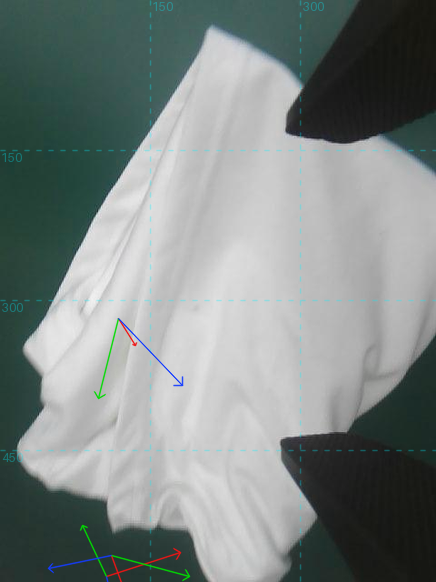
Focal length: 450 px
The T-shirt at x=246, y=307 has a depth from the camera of 265 millimeters.
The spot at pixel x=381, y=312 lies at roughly 250 millimeters from the camera.
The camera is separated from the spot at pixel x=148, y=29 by 227 millimeters.
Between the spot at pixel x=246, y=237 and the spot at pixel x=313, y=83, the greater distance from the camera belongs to the spot at pixel x=246, y=237.
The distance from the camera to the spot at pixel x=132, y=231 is 261 millimeters.
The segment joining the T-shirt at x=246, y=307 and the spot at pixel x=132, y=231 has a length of 81 millimeters.
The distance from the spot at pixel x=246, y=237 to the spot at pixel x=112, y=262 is 82 millimeters.
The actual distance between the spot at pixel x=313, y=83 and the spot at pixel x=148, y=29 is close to 159 millimeters.
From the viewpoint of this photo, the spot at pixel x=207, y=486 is 292 millimeters away.
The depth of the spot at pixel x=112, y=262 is 269 millimeters.
